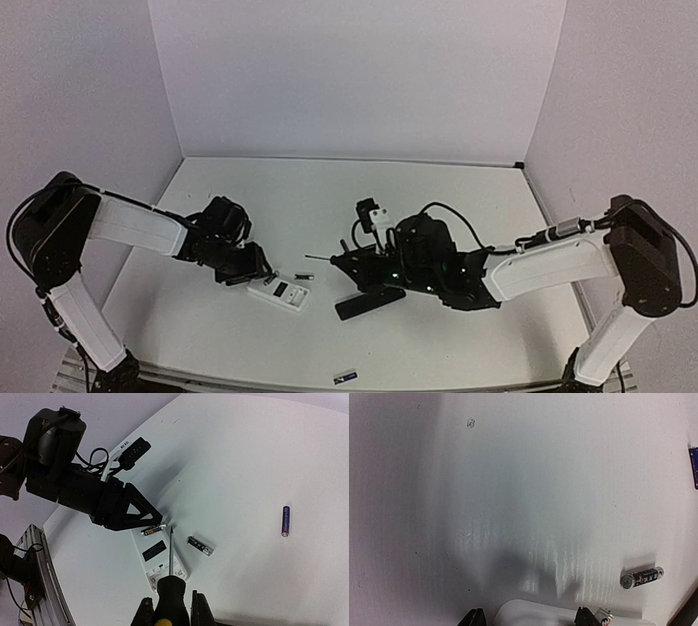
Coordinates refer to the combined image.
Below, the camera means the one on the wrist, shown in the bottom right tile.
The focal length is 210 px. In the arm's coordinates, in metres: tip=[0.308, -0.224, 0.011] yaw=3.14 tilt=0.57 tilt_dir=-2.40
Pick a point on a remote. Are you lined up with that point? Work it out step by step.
Remote: pixel (695, 604)
Going straight down, the gripper lands at: (529, 620)
Offset right in the picture ≈ 0.209 m
Offset up in the picture ≈ -0.062 m, ignoring height (the point only appears above the landing spot because of the viewpoint)
Picture right, in the arm's axes = (cos(yaw), sin(yaw)) = (cos(3.14), sin(3.14)) = (-1.000, 0.002)
Picture up, in the arm's axes = (-sin(yaw), cos(yaw)) = (-0.002, -1.000)
Move = offset right × picture right + offset up × picture up = 0.209 × (-1.000, 0.002) + (-0.062) × (-0.002, -1.000) = (-0.209, 0.062) m
New position = tip + move = (0.308, -0.224) + (-0.209, 0.062) = (0.099, -0.162) m
Length of the move = √((-0.209)² + 0.062²) = 0.218 m
Lined up (within 0.02 m)? 0.218 ≥ 0.02, so no
